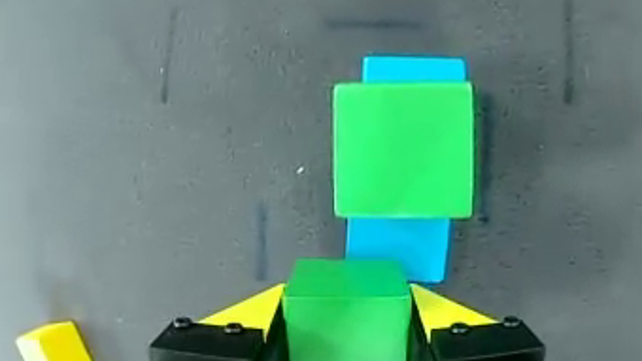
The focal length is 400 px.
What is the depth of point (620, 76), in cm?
13.1
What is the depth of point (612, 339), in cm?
13.2
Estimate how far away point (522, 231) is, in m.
0.14
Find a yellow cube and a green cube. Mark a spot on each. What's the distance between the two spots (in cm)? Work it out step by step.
Yellow cube: pixel (57, 358), depth ≈ 14.3 cm
Green cube: pixel (401, 135), depth ≈ 8.4 cm
Difference in the image plane ≈ 20.5 cm
Depth difference = 14.3 - 8.4 = 5.9 cm
Distance = √(difference in the image plane² + depth difference²) = √(20.5² + 5.9²) = 21.3 cm
